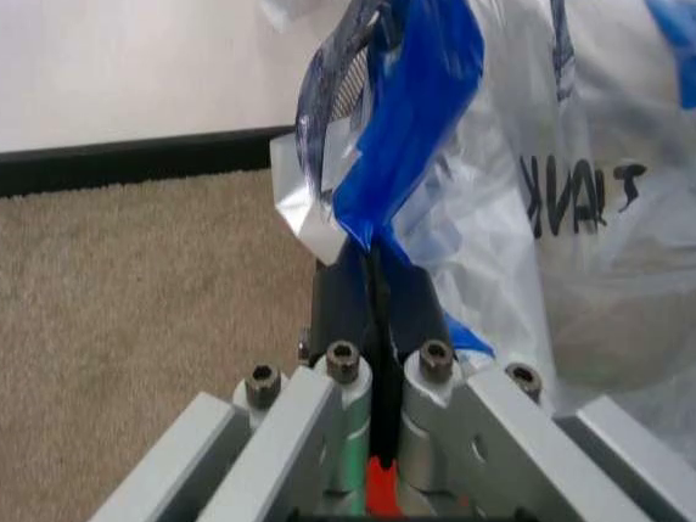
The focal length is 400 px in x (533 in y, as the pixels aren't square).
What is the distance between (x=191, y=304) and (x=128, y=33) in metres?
0.215

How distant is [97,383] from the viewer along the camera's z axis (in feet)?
1.263

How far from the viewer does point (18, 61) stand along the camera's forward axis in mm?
359

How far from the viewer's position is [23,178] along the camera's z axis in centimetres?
42.7

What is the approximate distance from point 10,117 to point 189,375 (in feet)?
0.891

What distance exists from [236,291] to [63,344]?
0.590ft

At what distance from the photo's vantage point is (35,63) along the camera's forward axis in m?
0.363

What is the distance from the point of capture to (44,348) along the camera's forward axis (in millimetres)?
390

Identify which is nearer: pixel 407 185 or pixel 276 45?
pixel 407 185

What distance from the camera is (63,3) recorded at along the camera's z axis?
0.341m

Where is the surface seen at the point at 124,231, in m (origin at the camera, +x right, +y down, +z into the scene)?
(-0.264, -0.026, 0.454)

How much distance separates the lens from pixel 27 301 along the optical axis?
1.335ft

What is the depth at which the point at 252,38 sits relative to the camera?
1.320 feet

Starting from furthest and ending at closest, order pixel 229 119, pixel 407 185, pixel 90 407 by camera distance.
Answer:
pixel 229 119
pixel 90 407
pixel 407 185

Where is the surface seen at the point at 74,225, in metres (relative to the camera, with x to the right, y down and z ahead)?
(-0.320, -0.031, 0.445)

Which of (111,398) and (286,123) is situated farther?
(286,123)

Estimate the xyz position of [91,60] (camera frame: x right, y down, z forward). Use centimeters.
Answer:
(-25.3, -14.9, 37.5)

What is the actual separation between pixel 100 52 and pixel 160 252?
0.167 meters

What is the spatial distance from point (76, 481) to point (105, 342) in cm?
10.2

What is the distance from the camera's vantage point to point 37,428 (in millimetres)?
360

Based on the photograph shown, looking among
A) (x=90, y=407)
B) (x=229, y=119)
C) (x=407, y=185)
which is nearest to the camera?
(x=407, y=185)

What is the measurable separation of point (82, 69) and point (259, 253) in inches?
9.01

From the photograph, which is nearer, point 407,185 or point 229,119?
point 407,185
